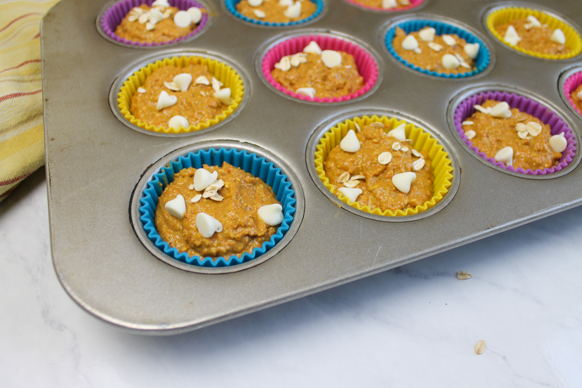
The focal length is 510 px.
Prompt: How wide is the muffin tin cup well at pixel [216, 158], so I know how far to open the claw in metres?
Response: 0.076 metres.

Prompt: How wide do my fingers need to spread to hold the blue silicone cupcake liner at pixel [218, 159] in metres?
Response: 0.069 metres.

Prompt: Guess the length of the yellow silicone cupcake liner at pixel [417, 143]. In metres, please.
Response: 0.068 metres.

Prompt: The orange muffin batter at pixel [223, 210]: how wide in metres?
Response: 0.053 metres.

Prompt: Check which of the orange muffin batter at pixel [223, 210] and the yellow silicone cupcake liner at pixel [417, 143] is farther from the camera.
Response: The yellow silicone cupcake liner.

